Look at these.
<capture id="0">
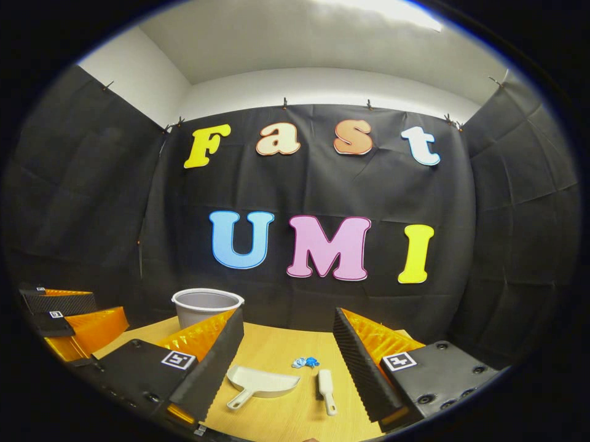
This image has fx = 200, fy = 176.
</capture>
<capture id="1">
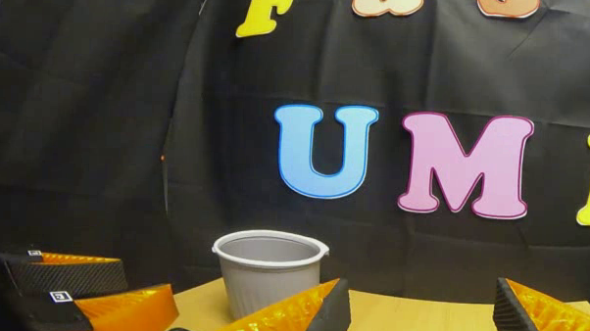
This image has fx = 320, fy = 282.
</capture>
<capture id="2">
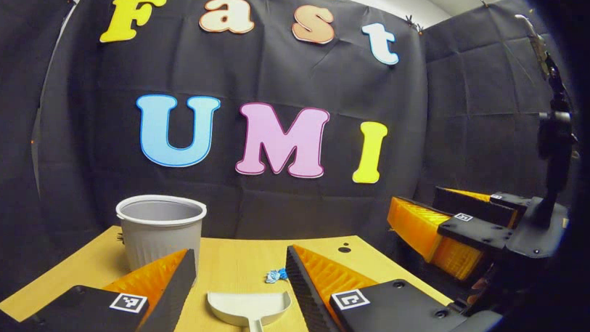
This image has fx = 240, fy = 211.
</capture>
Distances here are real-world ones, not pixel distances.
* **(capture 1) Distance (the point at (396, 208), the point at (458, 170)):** 202 millimetres
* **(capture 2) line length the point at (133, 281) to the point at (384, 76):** 1120 millimetres
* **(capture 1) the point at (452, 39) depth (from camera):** 692 millimetres
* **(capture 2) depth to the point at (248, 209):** 847 millimetres
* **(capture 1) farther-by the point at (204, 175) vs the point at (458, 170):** 383 millimetres
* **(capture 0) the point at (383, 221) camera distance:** 779 millimetres
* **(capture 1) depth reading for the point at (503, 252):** 653 millimetres
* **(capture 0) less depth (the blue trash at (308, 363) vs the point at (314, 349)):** the blue trash at (308, 363)
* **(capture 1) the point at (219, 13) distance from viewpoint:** 1117 millimetres
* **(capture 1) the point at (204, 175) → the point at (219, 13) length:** 701 millimetres
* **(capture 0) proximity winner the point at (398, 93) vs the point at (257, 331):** the point at (257, 331)
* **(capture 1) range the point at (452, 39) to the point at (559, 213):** 615 millimetres
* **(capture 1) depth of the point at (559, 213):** 572 millimetres
